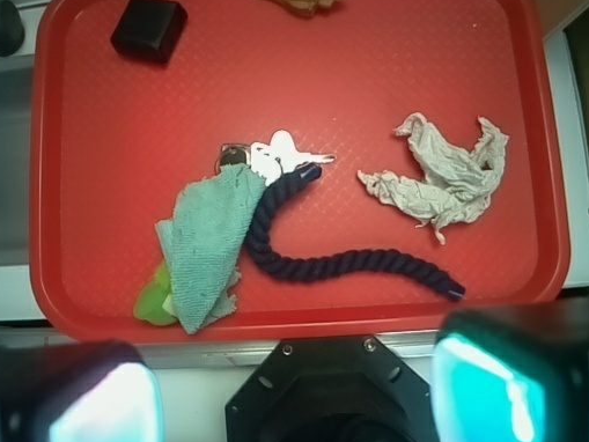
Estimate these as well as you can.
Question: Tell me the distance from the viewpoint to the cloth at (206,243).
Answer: Around 25.3 cm

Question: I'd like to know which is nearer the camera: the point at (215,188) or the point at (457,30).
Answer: The point at (215,188)

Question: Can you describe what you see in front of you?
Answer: I see a red tray with several small items scattered on it. There's a teal cloth partly covering a bright green object, a set of keys, a dark rope, a crumpled whitish piece of material and a black block. The dark parts of a gripper show along the bottom of the view, with bright glare on both sides.

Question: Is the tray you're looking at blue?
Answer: No, the tray is red.

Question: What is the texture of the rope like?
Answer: Twisted, with spiralling strands

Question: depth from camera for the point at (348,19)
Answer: Around 31.4 cm

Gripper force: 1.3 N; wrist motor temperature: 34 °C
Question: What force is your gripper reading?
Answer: 1.3 N

